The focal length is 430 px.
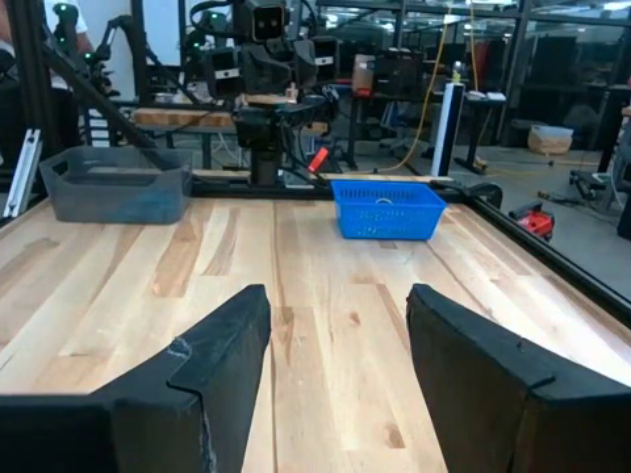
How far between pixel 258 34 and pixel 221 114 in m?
1.14

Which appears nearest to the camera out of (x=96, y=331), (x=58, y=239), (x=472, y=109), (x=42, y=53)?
(x=96, y=331)

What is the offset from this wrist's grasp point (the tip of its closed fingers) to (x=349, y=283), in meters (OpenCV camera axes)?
(0.030, 0.035, 0.379)

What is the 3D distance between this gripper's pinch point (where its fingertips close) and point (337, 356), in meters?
0.27

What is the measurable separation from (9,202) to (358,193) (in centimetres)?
52.4

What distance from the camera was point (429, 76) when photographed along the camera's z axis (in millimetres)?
3648

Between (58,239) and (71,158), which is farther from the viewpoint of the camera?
(71,158)

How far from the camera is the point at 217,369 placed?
64mm

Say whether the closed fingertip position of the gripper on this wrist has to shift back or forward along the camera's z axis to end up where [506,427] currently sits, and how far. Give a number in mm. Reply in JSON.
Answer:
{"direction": "back", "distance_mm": 43}

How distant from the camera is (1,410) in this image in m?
0.03

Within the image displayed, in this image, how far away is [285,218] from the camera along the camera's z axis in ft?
2.19

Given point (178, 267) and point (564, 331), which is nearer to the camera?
point (564, 331)

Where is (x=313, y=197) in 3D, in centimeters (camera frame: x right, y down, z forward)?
(-0.4, -6.9, 75.9)

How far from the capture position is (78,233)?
567 millimetres

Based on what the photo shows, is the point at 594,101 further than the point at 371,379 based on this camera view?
Yes

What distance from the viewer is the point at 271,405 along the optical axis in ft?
1.01

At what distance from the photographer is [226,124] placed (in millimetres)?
1653

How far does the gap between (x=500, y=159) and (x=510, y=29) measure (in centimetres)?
141.8

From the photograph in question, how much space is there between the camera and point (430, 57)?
416.5cm

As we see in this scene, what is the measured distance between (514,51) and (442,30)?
4.438 ft

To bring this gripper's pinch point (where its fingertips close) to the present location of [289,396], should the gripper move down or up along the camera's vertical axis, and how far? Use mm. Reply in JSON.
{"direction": "down", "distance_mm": 101}

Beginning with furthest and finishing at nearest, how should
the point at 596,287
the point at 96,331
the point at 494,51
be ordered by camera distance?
1. the point at 494,51
2. the point at 596,287
3. the point at 96,331

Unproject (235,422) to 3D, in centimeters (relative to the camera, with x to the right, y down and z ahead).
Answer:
(-1.4, 3.3, 7.6)

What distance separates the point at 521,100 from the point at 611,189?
1937 millimetres

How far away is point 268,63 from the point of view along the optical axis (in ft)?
1.73

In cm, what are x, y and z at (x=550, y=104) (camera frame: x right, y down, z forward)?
(270.3, -152.5, 496.2)

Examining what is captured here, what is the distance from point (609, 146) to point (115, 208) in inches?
184.62
